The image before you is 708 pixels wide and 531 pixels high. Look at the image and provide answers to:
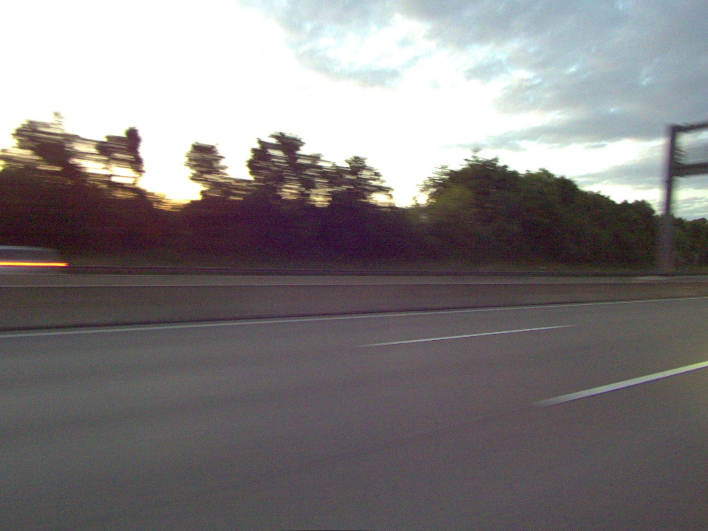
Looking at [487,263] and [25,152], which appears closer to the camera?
[25,152]

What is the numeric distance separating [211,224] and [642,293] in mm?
30001

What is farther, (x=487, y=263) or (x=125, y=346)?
(x=487, y=263)

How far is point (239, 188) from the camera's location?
1744 inches

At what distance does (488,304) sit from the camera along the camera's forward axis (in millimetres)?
16301

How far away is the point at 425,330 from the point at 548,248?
61.7m

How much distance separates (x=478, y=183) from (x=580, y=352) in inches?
2313

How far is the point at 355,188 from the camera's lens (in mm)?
43535

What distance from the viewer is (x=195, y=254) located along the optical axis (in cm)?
3481

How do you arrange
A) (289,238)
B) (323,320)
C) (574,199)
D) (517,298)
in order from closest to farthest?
(323,320) < (517,298) < (289,238) < (574,199)

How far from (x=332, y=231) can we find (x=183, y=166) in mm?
15015

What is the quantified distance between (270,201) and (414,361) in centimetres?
3389

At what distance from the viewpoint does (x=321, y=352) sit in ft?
23.6

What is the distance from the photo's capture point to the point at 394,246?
4638cm

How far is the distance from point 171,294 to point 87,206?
1018 inches

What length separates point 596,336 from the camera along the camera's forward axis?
9.84 metres

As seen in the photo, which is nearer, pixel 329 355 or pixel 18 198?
pixel 329 355

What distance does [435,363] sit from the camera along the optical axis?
6.69 m

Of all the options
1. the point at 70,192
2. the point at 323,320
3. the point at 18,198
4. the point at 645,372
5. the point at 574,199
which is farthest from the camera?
the point at 574,199

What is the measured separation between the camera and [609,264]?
73.6 metres

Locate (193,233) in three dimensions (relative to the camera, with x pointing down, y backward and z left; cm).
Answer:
(-251, -3493, 1317)

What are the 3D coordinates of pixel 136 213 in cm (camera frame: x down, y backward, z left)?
(-387, -3289, 1684)

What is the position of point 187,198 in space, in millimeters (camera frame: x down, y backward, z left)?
(-5865, -38724, 15122)
